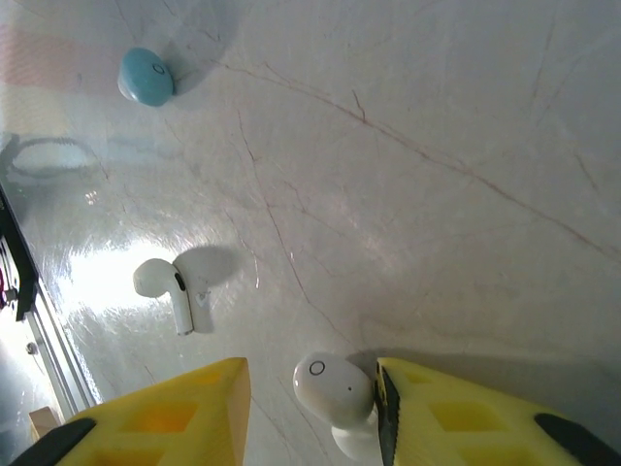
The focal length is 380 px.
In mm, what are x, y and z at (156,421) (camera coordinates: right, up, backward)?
(-28, -35, -71)

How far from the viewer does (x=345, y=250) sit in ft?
0.318

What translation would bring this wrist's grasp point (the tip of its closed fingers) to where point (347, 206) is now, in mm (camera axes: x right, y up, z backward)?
(9, 42, -2)

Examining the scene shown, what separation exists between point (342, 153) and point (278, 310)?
0.169ft

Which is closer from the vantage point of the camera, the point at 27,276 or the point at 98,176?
the point at 98,176

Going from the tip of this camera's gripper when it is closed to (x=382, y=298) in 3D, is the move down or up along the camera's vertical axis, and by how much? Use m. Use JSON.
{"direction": "up", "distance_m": 0.020}

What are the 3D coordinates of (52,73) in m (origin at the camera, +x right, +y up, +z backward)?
(-0.145, 0.092, -0.216)

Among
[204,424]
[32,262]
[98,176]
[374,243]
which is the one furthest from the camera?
[32,262]

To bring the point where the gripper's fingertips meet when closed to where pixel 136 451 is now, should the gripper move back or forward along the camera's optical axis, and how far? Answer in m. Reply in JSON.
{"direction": "back", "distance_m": 0.035}

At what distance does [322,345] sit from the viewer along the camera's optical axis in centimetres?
10.7

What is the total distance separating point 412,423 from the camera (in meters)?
0.063

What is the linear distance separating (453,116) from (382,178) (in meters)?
0.020

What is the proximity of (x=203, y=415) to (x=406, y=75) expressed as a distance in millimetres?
77

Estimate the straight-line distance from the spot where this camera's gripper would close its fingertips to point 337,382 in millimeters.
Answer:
6

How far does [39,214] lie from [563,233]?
12.46 inches

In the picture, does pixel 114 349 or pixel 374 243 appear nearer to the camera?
pixel 374 243

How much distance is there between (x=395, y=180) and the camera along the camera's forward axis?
8.5 cm

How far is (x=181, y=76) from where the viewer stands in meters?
0.133

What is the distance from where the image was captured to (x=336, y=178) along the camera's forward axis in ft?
0.314

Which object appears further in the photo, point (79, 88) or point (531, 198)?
point (79, 88)

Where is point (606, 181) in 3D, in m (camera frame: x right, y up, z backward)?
(0.048, 0.009, -0.061)

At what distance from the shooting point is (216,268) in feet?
0.445

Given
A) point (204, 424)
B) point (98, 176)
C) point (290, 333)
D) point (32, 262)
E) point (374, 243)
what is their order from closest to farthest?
point (204, 424)
point (374, 243)
point (290, 333)
point (98, 176)
point (32, 262)

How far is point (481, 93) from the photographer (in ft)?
0.233

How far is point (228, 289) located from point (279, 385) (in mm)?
36

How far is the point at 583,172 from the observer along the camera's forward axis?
6.2 centimetres

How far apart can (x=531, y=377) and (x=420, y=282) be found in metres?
0.027
